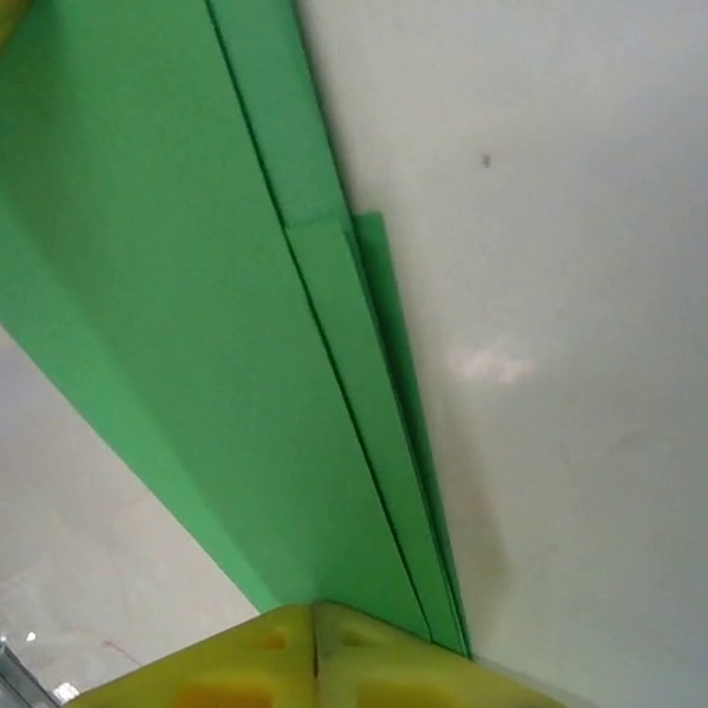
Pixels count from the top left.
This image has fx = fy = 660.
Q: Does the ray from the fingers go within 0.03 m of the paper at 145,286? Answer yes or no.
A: No
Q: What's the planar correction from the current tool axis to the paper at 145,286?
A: Left 0.023 m; up 0.046 m
